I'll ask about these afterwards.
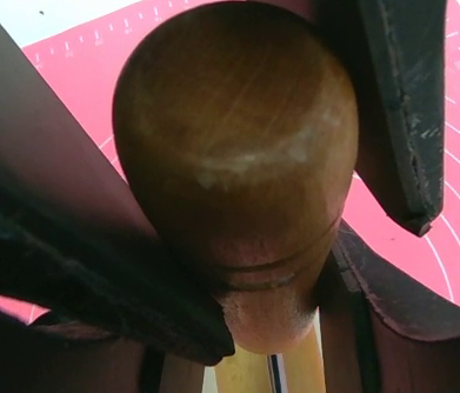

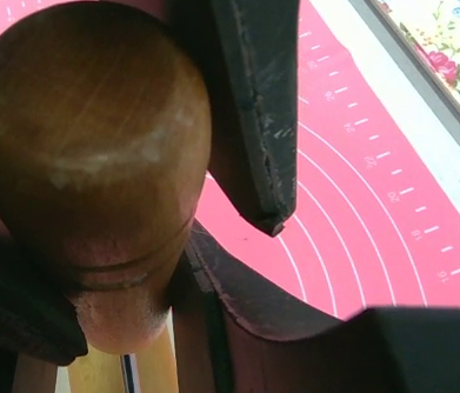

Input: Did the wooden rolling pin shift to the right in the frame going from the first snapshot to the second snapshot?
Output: no
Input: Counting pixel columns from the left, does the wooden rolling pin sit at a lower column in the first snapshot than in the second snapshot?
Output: no
